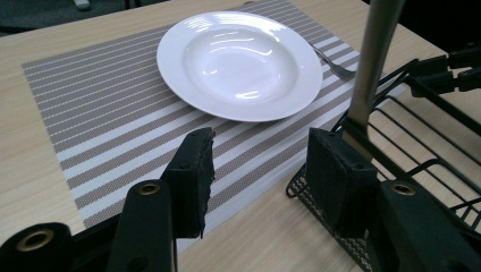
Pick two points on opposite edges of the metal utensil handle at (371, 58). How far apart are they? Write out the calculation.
Physical size ~ 1.1 cm
Opposite edges: (360, 55), (384, 63)
Size in pixels = sqrt((384 - 360)**2 + (63 - 55)**2) = 25 px
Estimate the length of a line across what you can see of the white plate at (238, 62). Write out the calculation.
Physical size ~ 20.5 cm
Opposite edges: (159, 46), (320, 86)
Size in pixels = sqrt((320 - 159)**2 + (86 - 46)**2) = 166 px
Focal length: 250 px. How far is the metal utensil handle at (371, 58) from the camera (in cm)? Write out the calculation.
Distance = focal length * physical size / size in pixels = 250 * 1.1 / 25 = 11.0 cm
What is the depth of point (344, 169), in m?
0.073
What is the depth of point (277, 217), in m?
0.241
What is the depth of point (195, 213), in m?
0.079
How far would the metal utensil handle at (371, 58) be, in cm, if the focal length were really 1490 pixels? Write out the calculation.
Distance = focal length * physical size / size in pixels = 1490 * 1.1 / 25 = 65.6 cm
